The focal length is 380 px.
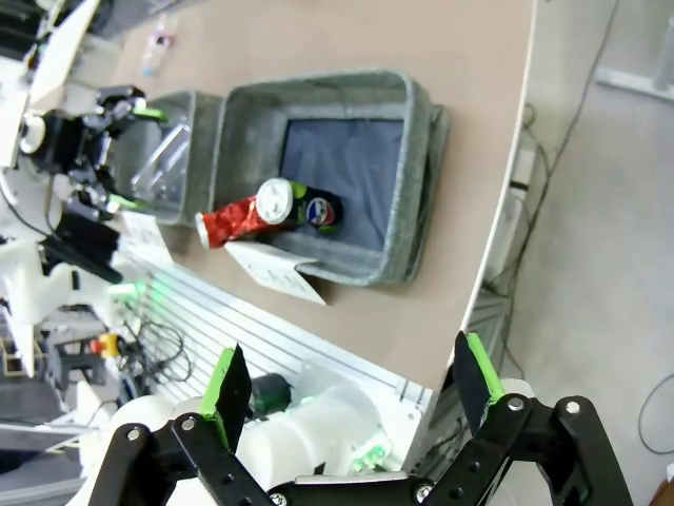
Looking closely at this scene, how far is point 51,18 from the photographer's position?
8.579ft

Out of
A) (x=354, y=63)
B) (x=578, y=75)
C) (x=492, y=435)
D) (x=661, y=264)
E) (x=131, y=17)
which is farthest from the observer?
(x=131, y=17)

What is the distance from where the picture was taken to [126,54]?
98.6 centimetres

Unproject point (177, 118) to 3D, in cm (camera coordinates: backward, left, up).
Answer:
(-69.0, 32.0, 28.6)

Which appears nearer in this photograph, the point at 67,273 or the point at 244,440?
the point at 244,440

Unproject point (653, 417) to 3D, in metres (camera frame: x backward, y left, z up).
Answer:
(-0.842, -1.002, -0.496)

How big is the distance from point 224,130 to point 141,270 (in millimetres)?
697

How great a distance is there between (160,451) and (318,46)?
602mm

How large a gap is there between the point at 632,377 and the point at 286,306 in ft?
3.598

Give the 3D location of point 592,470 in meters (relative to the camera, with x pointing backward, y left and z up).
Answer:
(-0.068, -0.062, -0.050)

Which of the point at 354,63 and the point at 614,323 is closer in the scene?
the point at 354,63

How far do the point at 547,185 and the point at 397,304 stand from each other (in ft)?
3.061

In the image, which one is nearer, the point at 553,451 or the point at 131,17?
the point at 553,451

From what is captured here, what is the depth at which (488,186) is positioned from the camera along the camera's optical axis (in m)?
0.405

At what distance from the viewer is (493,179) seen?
40.2cm

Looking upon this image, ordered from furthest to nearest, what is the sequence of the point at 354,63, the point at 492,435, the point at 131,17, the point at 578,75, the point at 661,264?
the point at 131,17, the point at 578,75, the point at 661,264, the point at 354,63, the point at 492,435

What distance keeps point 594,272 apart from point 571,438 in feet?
3.879

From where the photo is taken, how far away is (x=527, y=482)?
41.48 inches

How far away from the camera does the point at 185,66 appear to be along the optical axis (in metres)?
0.752

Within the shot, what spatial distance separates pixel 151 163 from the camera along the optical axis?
29.58 inches

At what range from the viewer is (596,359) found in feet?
3.225

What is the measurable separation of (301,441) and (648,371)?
1.098 metres

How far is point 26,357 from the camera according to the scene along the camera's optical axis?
1477mm
